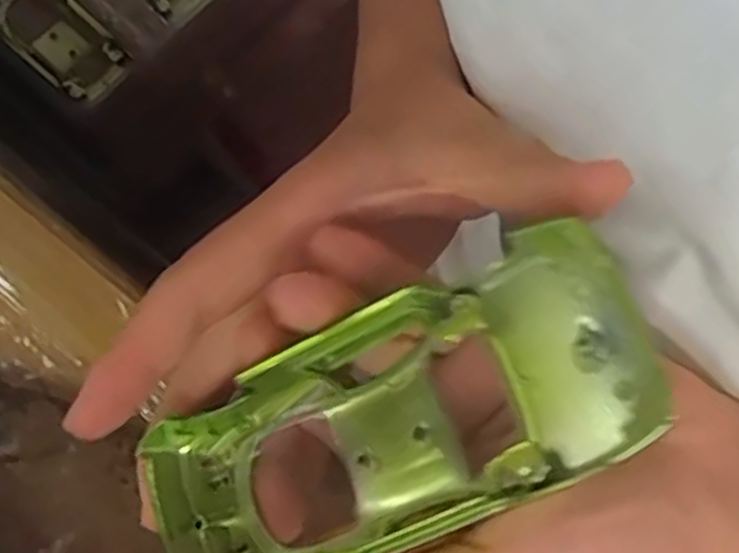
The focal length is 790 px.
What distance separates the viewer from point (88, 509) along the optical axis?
244mm

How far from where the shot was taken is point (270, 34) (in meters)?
0.591

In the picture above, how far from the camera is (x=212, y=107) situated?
0.597 metres

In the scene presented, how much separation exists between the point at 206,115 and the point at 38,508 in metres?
0.404

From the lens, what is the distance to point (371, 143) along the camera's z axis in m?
0.219

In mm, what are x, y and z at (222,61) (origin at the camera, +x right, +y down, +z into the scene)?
(-100, -152, 576)

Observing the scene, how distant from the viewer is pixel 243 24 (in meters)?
0.571

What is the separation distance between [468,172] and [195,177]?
1.541 feet

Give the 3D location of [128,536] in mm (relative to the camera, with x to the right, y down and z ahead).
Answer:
(-69, 77, 241)

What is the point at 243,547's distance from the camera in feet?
0.710

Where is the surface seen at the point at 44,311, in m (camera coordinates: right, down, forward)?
(-0.105, 0.012, 0.274)

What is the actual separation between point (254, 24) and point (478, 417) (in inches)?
17.41

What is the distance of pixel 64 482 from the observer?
0.247m

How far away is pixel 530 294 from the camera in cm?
18.2

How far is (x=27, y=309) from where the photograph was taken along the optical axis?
0.274 m

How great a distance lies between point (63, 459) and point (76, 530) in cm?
2.2
